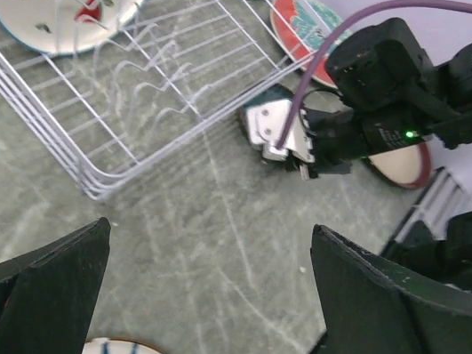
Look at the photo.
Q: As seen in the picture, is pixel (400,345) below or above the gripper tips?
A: Below
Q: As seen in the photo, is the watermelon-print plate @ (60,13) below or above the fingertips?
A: Above
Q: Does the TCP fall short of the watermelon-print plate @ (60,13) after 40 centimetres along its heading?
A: No
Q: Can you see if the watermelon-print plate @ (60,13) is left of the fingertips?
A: Yes
